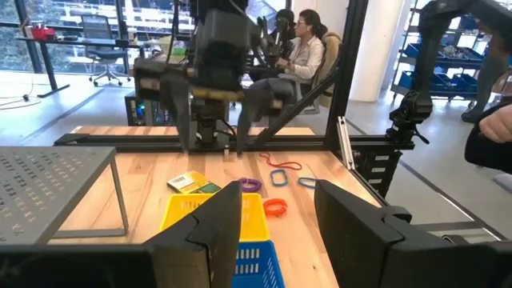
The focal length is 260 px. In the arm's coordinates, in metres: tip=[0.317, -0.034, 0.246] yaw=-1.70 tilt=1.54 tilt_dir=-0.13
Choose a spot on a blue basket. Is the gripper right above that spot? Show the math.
Blue basket: pixel (257, 274)
Going straight down, the gripper lands: below the picture
Offset right in the picture ≈ 0.001 m
Offset up in the picture ≈ 0.175 m
Picture right, in the arm's axes = (cos(yaw), sin(yaw)) = (cos(-1.70), sin(-1.70)) = (-0.129, -0.992)
Picture up, in the arm's axes = (-sin(yaw), cos(yaw)) = (0.992, -0.129)
Move = offset right * picture right + offset up * picture up = 0.001 * (-0.129, -0.992) + 0.175 * (0.992, -0.129) = (0.173, -0.024) m
Goal = tip + move = (0.317, -0.034) + (0.173, -0.024) = (0.490, -0.058) m
Length of the move = sqrt(0.173^2 + (-0.024)^2) = 0.175 m
Lined up (within 0.02 m)? 0.175 >= 0.02, so no
